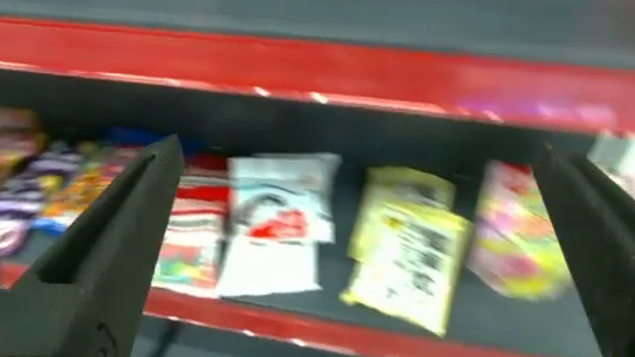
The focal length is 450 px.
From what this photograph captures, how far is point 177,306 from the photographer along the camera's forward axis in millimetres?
663

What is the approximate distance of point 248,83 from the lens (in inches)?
12.88

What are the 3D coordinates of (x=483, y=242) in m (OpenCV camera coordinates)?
(0.220, 0.085, 0.602)

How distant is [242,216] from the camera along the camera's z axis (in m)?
0.688

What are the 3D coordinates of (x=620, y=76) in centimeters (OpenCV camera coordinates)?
(19.0, -6.4, 28.2)

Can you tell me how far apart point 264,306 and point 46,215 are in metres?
0.384

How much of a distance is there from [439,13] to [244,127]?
0.518 m

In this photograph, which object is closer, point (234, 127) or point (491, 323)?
point (491, 323)

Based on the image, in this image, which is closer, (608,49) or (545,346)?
(608,49)

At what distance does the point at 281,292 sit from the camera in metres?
0.642

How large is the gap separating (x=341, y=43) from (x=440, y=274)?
0.432 meters

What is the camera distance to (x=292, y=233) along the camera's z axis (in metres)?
0.672

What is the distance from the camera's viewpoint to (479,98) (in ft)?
0.993

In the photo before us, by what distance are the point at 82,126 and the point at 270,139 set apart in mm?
382

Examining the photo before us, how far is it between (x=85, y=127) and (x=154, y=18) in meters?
0.647

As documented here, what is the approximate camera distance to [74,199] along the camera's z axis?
73.8 cm

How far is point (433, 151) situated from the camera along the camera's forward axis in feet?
2.487

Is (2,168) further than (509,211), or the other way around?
(2,168)

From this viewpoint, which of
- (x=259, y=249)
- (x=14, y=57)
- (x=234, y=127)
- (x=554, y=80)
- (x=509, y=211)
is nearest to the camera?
(x=554, y=80)

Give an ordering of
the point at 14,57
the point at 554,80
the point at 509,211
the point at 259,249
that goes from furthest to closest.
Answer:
the point at 259,249
the point at 509,211
the point at 14,57
the point at 554,80

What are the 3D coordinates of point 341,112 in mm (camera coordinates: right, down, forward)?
(40, -106, 741)

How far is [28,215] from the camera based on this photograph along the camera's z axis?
744mm

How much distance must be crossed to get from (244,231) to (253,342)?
1.404ft
